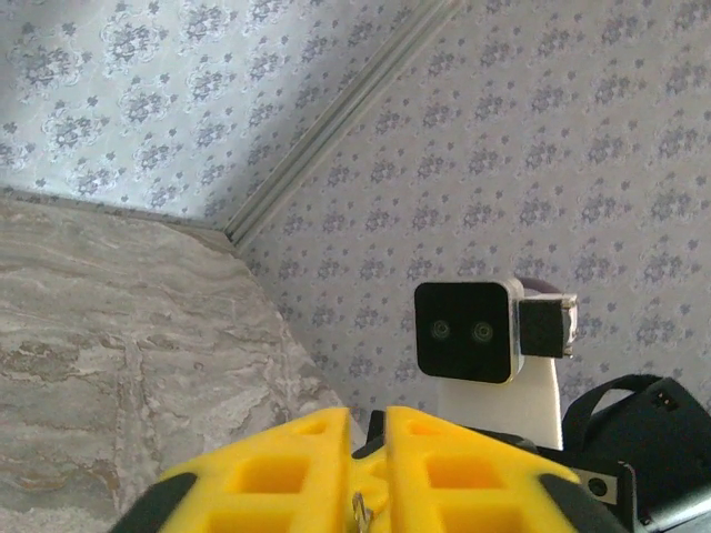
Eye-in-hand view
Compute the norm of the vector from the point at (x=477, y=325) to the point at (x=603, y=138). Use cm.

59.6 centimetres

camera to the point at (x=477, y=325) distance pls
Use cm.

15.7 centimetres

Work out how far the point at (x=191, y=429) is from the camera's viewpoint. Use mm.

471 millimetres

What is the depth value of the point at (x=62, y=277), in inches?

19.0 inches

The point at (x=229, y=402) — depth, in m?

0.539 metres

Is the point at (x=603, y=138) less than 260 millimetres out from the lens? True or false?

false

